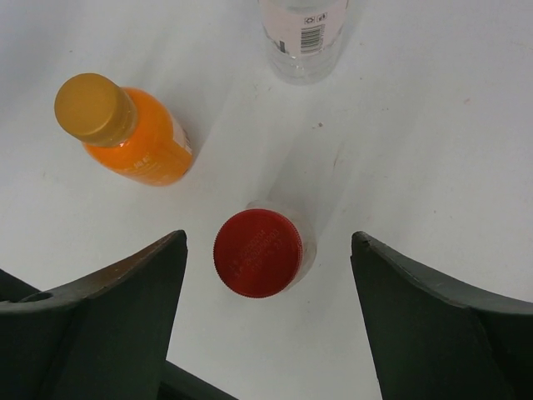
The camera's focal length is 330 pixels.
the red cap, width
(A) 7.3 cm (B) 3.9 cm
B
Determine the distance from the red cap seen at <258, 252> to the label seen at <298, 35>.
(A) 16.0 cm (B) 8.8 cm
A
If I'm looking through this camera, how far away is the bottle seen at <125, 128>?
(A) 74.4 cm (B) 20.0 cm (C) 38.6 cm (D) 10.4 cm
B
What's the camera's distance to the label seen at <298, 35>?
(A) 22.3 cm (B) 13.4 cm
A
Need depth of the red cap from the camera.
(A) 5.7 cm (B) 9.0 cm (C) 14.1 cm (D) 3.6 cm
C
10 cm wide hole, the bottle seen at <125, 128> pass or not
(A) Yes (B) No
A
